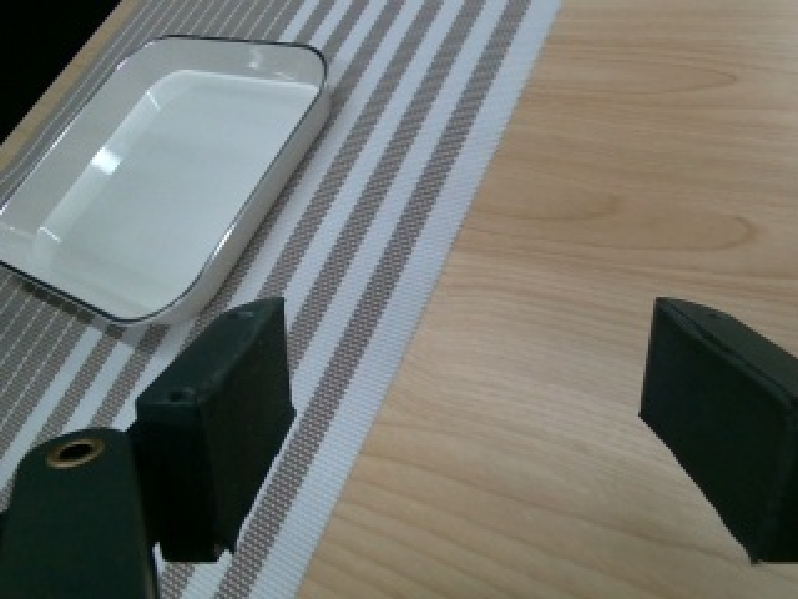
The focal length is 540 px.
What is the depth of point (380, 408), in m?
0.18
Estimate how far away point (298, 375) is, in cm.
19.6
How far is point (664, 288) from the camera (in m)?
0.17
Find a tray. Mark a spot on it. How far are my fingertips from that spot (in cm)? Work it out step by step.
Where the fingertips would meet: at (465, 330), depth ≈ 11.2 cm
Tray: at (163, 170), depth ≈ 27.5 cm
Forward = object depth - fingertip depth = 27.5 - 11.2 = 16.3 cm
Right of the fingertips ≈ -14.1 cm
Down from the fingertips ≈ -7.2 cm
Straight-line distance = √(forward² + right² + down²) = √(16.3² + (-14.1)² + (-7.2)²) = 22.7 cm
